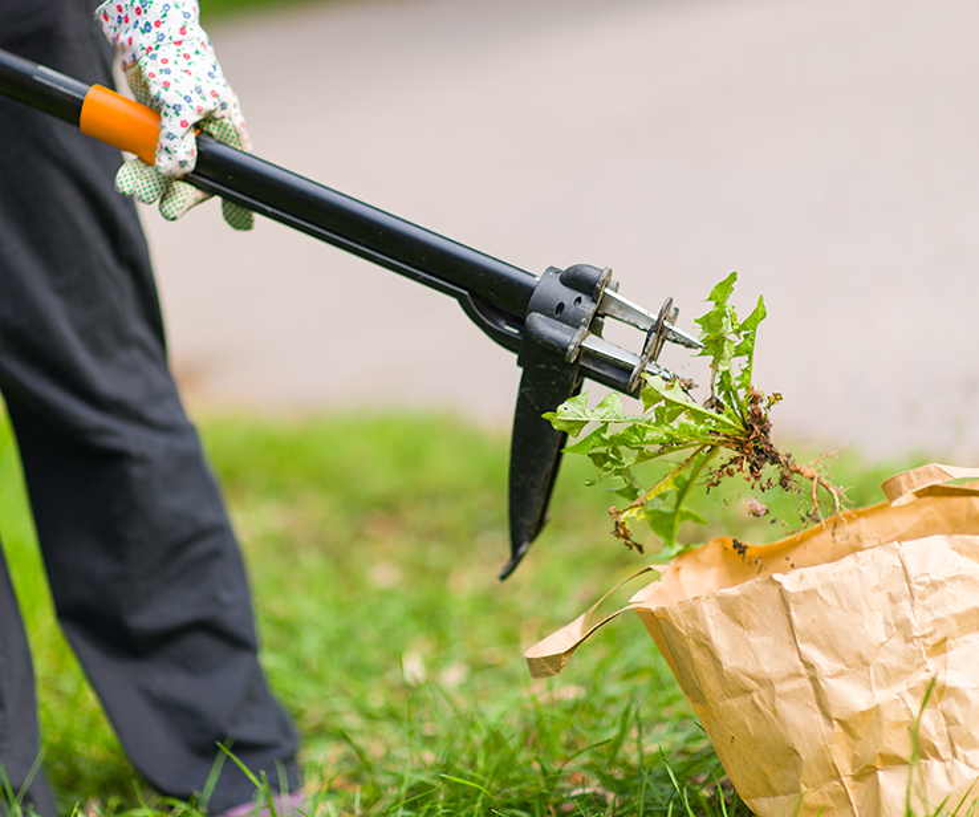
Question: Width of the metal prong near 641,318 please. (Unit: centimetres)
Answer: 1.4 cm.

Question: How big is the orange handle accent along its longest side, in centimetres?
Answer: 6.1 cm.

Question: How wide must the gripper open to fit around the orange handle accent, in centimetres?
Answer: 3.7 cm.

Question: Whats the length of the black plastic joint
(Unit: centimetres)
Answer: 8.3 cm.

